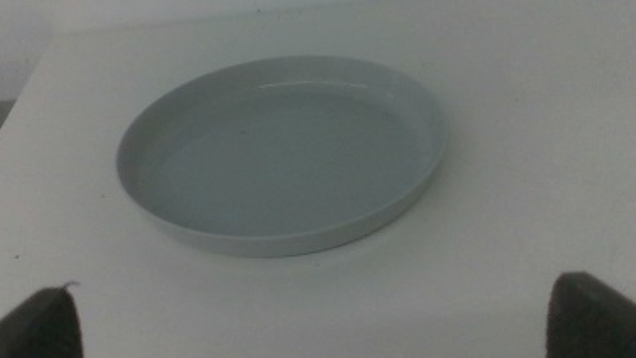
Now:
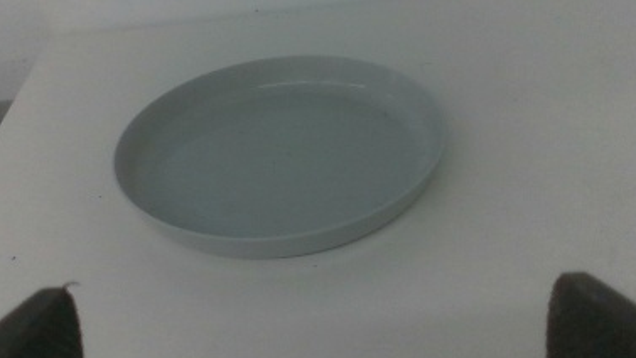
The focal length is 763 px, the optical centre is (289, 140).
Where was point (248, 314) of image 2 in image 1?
[250, 314]
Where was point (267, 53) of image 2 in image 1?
[269, 53]
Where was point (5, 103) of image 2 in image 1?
[8, 103]
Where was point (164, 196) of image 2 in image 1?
[166, 196]
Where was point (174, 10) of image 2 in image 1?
[176, 10]
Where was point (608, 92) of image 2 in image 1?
[609, 91]
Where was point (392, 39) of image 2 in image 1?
[393, 39]
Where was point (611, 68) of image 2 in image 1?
[613, 68]
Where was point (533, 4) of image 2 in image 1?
[535, 3]
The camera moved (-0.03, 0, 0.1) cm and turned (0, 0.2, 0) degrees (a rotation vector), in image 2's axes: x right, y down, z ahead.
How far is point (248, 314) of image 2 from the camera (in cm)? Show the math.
In image 1: (250, 314)
Lens distortion: small
With the camera's turn undone = (250, 314) rotated by (0, -0.2, 0) degrees = (247, 314)
Parallax in x = 247 − 248 = -1 px, too small to triangulate
Estimated depth ≈ 33.7 cm
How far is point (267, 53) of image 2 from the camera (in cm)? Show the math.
In image 1: (269, 53)
Lens distortion: small
With the camera's turn undone = (269, 53) rotated by (0, -0.2, 0) degrees = (266, 53)
Parallax in x = 266 − 267 = -1 px, too small to triangulate
Estimated depth ≈ 55.0 cm
